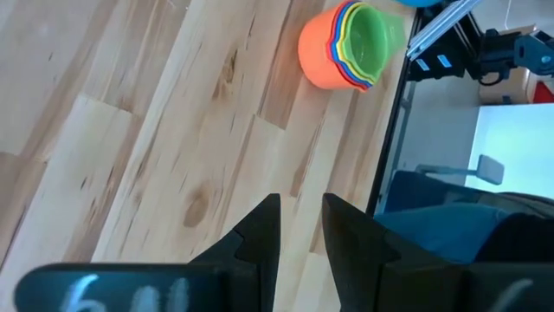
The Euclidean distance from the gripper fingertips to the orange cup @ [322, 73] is 8.4 in.
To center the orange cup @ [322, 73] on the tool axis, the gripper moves 1.4 in right and 1.6 in up.
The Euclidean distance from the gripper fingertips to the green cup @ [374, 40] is 9.5 in.
